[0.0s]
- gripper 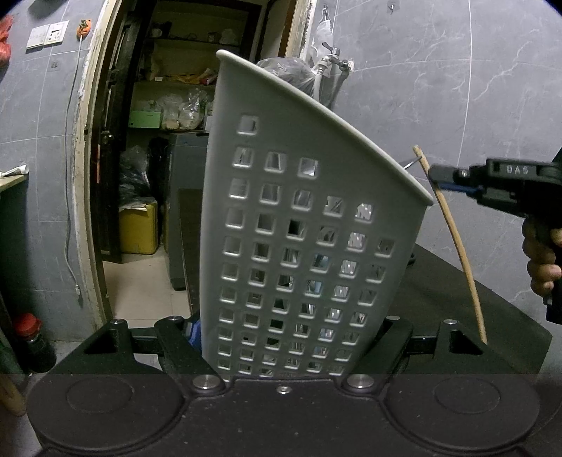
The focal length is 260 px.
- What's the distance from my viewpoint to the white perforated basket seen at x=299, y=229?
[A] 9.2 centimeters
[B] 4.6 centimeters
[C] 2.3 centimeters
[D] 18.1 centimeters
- [A] 9.2 centimeters
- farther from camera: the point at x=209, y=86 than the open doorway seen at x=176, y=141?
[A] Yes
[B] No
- [A] Yes
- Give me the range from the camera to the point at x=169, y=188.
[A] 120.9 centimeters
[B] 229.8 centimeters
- [A] 120.9 centimeters
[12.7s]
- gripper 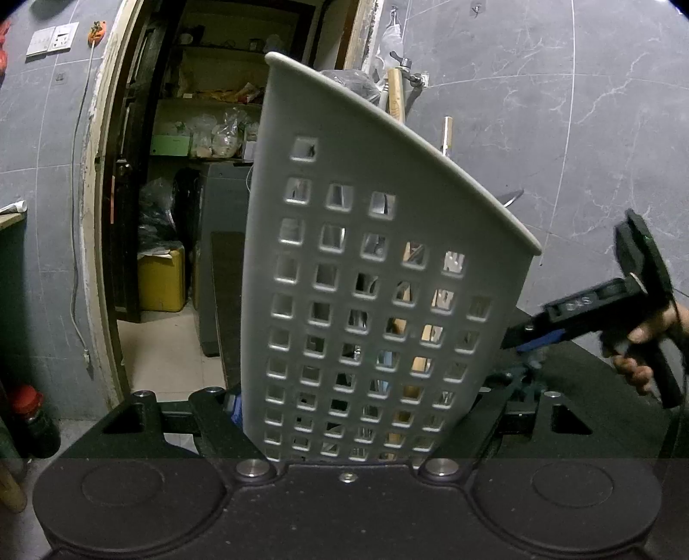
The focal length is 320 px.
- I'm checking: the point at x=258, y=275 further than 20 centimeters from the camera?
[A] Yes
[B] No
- [B] No
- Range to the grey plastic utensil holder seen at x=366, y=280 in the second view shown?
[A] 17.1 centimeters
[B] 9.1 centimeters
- [B] 9.1 centimeters
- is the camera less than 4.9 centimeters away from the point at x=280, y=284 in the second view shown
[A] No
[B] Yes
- [A] No
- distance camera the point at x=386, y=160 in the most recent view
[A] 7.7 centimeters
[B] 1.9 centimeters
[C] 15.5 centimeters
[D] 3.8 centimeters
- [A] 7.7 centimeters
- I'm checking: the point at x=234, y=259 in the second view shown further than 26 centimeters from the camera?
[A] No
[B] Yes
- [B] Yes
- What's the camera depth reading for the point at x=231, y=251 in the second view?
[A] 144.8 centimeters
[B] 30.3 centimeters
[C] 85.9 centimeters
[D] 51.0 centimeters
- [D] 51.0 centimeters
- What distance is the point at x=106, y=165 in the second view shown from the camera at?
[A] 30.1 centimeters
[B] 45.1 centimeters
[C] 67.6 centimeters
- [C] 67.6 centimeters
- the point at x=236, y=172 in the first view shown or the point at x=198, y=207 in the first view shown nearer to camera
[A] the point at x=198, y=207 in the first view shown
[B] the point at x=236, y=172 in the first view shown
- [B] the point at x=236, y=172 in the first view shown
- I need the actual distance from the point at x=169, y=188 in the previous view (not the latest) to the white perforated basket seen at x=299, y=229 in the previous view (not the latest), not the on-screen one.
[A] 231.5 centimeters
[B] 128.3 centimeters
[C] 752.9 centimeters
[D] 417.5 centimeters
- [B] 128.3 centimeters
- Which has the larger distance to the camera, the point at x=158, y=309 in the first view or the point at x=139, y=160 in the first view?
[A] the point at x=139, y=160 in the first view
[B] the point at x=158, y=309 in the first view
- [A] the point at x=139, y=160 in the first view
